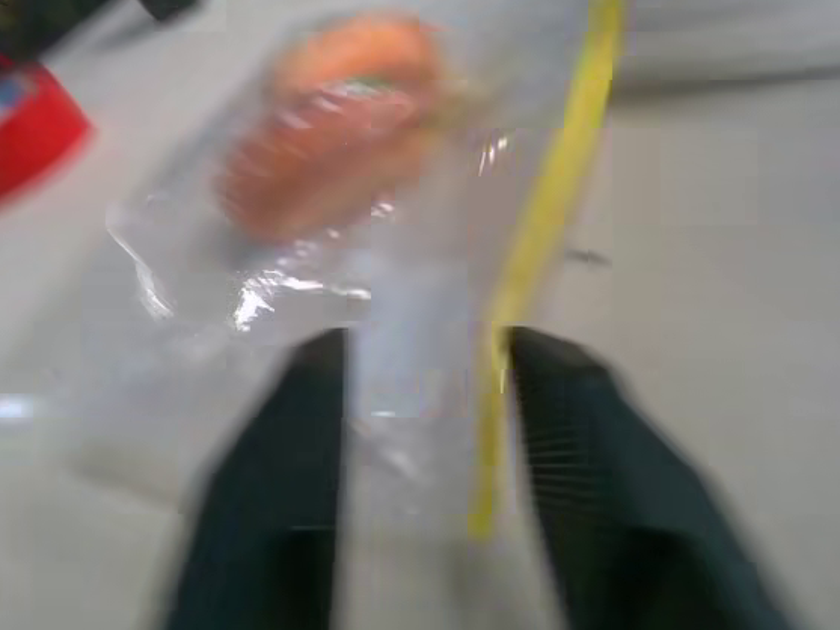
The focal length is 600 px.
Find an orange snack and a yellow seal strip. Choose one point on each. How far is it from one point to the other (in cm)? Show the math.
Orange snack: pixel (386, 47), depth ≈ 20.7 cm
Yellow seal strip: pixel (543, 217), depth ≈ 16.7 cm
Difference in the image plane ≈ 7.9 cm
Depth difference = 20.7 − 16.7 = 4.0 cm
Total distance = √(difference in the image plane² + depth difference²) = √(7.9² + 4.0²) = 8.9 cm
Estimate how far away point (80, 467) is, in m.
0.162
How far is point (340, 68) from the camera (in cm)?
20.2
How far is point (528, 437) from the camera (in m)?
0.086
